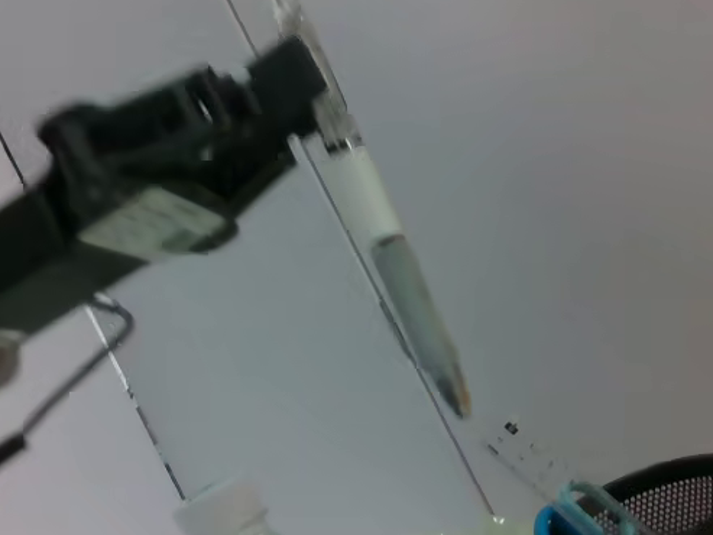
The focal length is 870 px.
Any idea how far the ruler at x=532, y=456 is from the spot at x=320, y=488?
Answer:
17.6 inches
Let me know the depth of the spot at x=624, y=262.
Answer:
19.8 inches
dist the spot at x=340, y=341 to the spot at x=595, y=498?
Answer:
14.0 inches
Hey, which is nearer the camera, the ruler at x=532, y=456 or the spot at x=661, y=214?
Answer:
the ruler at x=532, y=456
Report the depth difference of the spot at x=320, y=488 with respect to the spot at x=595, y=498.
Answer:
16.3 inches
Camera-to-spot at x=340, y=341 range?
Answer:
26.8 inches
Guess how far the spot at x=258, y=441 is from the lens.
Answer:
31.5 inches
